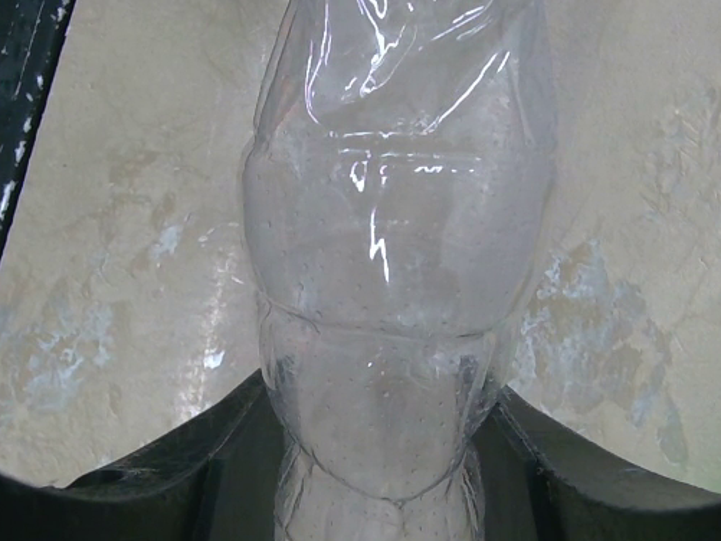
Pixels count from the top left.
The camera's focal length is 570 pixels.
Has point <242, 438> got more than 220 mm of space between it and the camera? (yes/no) no
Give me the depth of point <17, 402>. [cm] about 26.1 cm
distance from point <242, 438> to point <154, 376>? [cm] about 18.6 cm
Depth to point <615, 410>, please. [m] about 0.261 m
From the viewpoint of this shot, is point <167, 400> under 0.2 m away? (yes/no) no
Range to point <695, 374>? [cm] about 26.3 cm
